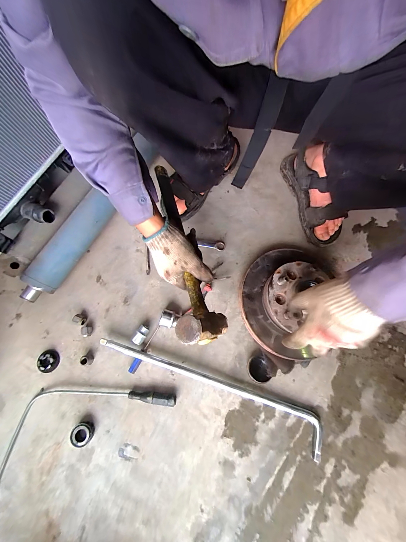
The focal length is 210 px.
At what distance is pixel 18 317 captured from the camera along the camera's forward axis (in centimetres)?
51.3

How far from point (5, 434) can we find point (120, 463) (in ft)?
0.82

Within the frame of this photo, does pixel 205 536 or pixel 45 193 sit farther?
pixel 45 193

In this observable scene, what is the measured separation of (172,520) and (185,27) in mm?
701

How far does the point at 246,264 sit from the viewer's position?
1.815 feet

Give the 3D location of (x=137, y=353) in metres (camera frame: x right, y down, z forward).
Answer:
(-0.146, 0.183, 0.477)

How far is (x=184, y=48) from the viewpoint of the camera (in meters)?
0.18

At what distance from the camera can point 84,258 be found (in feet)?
1.77

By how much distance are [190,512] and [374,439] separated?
1.305 feet

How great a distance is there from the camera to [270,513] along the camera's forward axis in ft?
1.35

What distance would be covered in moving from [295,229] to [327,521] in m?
0.61

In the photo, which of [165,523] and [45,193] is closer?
[165,523]

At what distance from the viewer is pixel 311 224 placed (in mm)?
550

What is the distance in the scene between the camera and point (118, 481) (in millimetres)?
427

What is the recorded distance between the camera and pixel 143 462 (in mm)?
434

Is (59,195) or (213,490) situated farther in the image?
(59,195)

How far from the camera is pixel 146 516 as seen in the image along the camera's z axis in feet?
1.34

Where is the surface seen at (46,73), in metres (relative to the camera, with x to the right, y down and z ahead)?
(-0.178, -0.224, 0.243)

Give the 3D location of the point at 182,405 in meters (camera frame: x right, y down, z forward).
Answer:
(-0.043, 0.290, 0.462)

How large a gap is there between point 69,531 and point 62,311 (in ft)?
1.38

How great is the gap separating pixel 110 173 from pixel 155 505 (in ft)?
2.00
